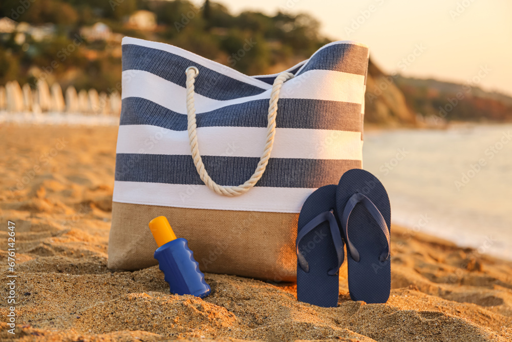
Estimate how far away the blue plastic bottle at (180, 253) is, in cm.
126.9
